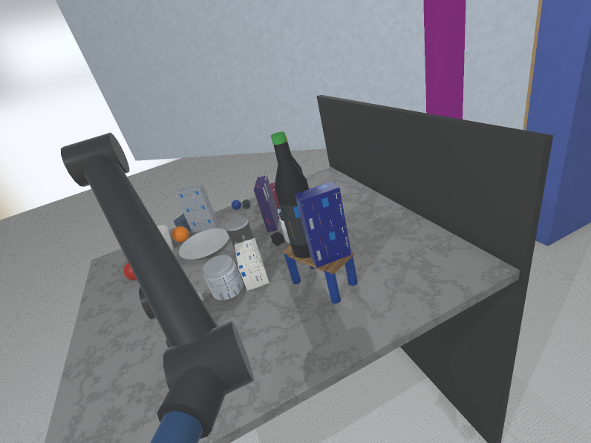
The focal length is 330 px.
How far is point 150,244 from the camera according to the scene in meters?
0.47

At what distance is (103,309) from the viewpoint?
3.250 ft

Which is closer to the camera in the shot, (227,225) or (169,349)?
(169,349)

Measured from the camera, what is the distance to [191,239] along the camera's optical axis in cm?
120.8

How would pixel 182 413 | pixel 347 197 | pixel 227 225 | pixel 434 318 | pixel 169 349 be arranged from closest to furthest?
1. pixel 182 413
2. pixel 169 349
3. pixel 434 318
4. pixel 227 225
5. pixel 347 197

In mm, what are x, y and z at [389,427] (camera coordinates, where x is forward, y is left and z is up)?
(1310, -370, -809)

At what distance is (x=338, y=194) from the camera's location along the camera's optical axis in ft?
2.30

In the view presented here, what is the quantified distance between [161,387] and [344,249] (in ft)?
1.63

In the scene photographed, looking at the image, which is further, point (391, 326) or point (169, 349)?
point (391, 326)

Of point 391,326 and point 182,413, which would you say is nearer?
point 182,413

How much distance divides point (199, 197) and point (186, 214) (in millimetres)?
96

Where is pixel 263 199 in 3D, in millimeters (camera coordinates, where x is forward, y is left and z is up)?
(1089, 103, 73)

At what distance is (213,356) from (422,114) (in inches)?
30.57

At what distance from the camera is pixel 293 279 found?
2.905 feet

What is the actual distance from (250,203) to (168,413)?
1.08 metres

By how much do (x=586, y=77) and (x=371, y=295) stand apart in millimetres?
1538

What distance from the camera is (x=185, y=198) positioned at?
3.941 feet

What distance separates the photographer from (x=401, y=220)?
1.03 m

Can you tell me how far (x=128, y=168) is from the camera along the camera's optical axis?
643mm

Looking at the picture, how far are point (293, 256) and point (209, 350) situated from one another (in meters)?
0.47

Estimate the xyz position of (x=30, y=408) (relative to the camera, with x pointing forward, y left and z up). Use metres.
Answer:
(1.784, 1.418, -1.003)

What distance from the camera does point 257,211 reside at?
1306mm

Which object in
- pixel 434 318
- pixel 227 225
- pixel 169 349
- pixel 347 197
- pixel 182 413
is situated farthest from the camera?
pixel 347 197
